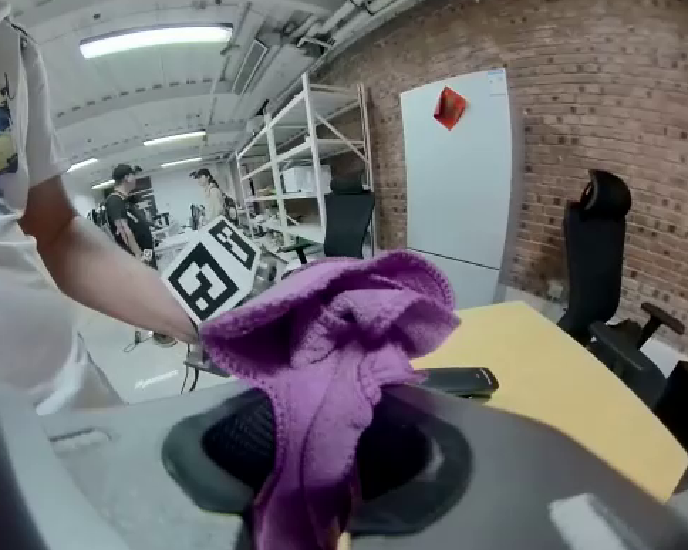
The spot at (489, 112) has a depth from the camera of 0.648 m.
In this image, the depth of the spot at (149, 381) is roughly 1.139 m.
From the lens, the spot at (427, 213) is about 1.052 m away.
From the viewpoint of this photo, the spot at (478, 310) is 0.559 m away.
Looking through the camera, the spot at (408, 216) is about 1.139 m away.
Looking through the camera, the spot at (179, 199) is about 4.686 m away.
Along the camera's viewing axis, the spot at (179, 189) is 4.600 m out.
